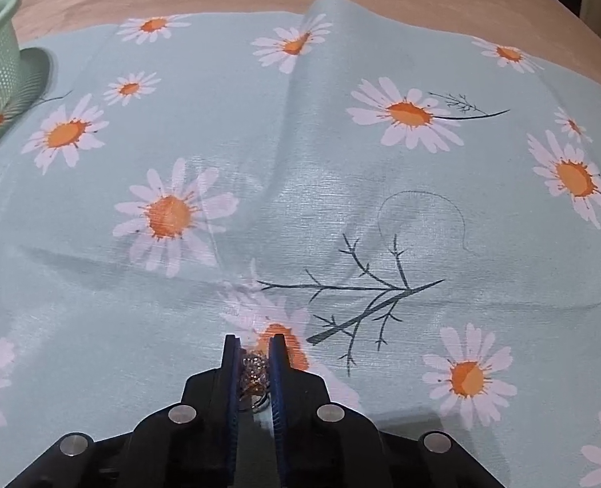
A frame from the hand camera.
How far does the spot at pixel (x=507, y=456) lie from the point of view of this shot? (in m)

0.095 m

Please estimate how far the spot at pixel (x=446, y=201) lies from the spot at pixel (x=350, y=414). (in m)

0.102 m

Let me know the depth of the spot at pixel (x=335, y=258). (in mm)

136 mm

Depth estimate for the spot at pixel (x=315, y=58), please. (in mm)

185 mm

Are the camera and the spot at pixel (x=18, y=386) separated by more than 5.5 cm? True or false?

True

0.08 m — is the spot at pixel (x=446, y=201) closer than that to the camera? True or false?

False

